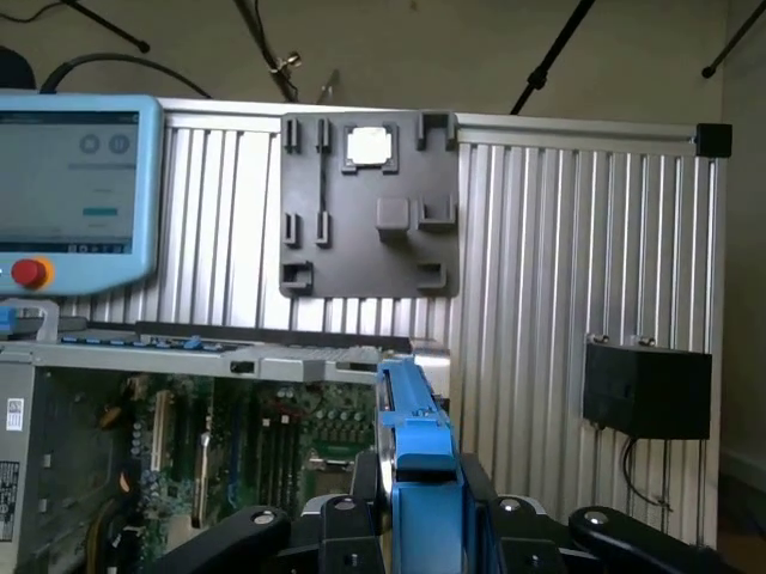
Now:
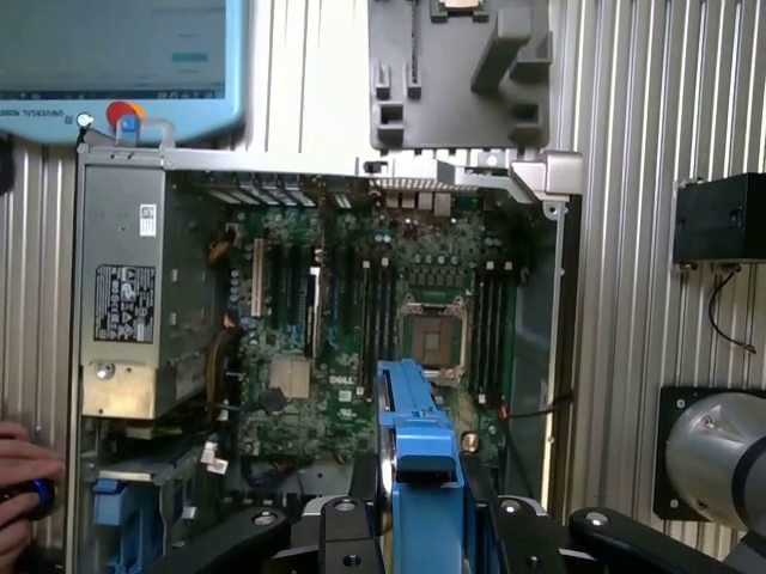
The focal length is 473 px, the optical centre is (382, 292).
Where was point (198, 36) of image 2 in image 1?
[108, 191]
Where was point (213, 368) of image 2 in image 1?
[94, 543]
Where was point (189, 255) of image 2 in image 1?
[75, 426]
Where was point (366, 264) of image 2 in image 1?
[266, 422]
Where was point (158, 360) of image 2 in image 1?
[17, 559]
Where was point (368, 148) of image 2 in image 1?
[278, 296]
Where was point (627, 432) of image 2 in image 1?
out of view
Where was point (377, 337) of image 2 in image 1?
[280, 492]
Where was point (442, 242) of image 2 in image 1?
[346, 396]
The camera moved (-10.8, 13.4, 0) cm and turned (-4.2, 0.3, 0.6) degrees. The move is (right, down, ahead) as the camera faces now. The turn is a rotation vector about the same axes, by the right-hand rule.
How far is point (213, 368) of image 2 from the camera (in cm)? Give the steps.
In image 1: (94, 543)
Lens distortion: small
Corrected for the turn = (94, 543) rotated by (4.2, -0.3, -0.6) degrees = (103, 504)
Disparity in y = 504 - 368 = 136 px
Pixels from centre = 504 - 292 = 212 px
Depth = (focal length · move down - pixels from centre · move ahead) / disparity = (473 · 13.4 - 212 · 0) / 136 = (6338.2 - 0) / 136 = 6338.2 / 136 = 46.6 cm
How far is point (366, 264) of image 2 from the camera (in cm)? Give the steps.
In image 1: (266, 422)
Lens distortion: small
Corrected for the turn = (266, 422) rotated by (4.2, -0.3, -0.6) degrees = (267, 387)
Disparity in y = 387 - 264 = 123 px
Pixels from centre = 387 - 292 = 95 px
Depth = (focal length · move down - pixels from centre · move ahead) / disparity = (473 · 13.4 - 95 · 0) / 123 = (6338.2 - 0) / 123 = 6338.2 / 123 = 51.5 cm
